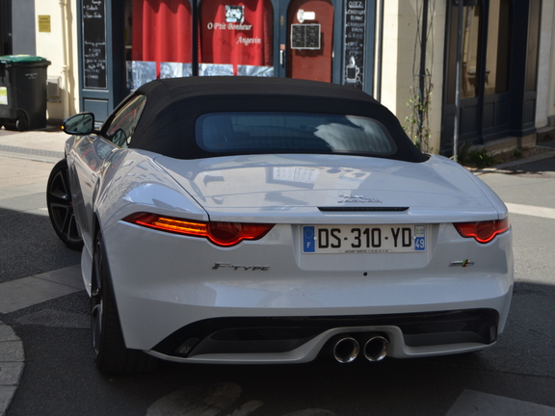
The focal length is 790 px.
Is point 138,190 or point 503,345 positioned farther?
point 503,345

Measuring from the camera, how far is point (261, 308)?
308 cm

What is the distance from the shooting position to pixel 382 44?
37.6 feet

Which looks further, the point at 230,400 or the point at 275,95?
the point at 275,95

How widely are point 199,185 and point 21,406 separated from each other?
1244mm

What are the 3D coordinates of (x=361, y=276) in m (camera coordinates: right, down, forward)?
(0.34, 0.28, 3.21)

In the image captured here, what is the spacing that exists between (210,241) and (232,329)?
358 mm

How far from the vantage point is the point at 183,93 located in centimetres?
434

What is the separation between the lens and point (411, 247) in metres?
3.26

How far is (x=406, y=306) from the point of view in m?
3.19

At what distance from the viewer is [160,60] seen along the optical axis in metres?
14.0

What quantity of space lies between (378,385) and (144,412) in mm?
1106

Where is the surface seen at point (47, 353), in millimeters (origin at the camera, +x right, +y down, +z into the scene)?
(-1180, 749, 4070)

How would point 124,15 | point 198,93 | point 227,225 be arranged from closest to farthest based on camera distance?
1. point 227,225
2. point 198,93
3. point 124,15

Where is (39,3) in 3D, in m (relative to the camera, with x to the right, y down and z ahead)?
(-4.39, -3.78, 14.64)

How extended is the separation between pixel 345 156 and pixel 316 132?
284 millimetres

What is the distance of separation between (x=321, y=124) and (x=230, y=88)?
0.60 meters

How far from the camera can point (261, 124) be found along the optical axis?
4.14m

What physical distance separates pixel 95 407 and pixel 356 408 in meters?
1.13

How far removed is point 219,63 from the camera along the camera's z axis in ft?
43.9

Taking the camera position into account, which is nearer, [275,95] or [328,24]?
[275,95]

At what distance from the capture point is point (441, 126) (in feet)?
39.9

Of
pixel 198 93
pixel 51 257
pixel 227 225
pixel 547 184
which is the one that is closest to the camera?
pixel 227 225
